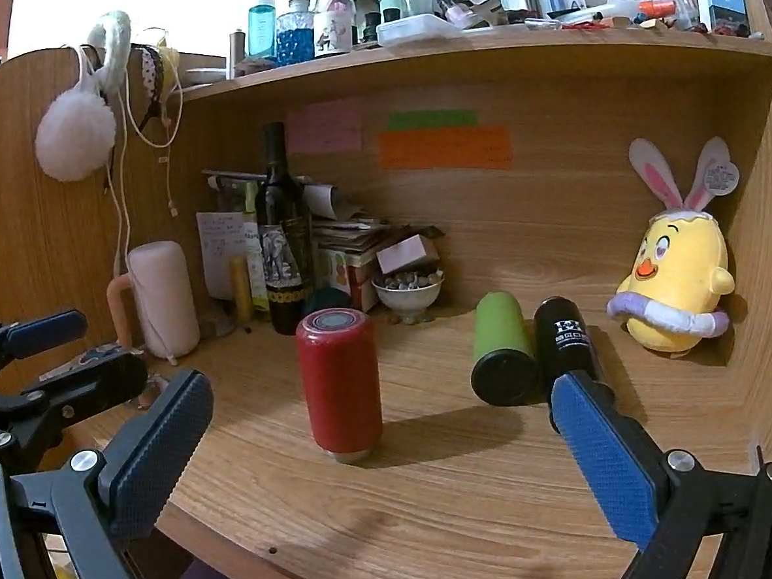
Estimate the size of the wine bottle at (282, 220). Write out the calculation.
Physical size ≈ 29.6 cm
Opposite edges: (274, 122), (293, 333)
Apparent size = √((293 - 274)² + (333 - 122)²) = 212 px
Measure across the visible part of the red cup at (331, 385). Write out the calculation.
Physical size ≈ 5.9 cm
Opposite edges: (303, 389), (379, 381)
Apparent size = √((379 - 303)² + (389 - 381)²) = 76 px
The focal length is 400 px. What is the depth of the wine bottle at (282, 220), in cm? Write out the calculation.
Depth = focal length · physical size / apparent size = 400 · 29.6 / 212 = 55.8 cm
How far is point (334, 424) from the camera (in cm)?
29.5
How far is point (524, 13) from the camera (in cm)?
32.4
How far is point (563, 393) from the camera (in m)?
0.101
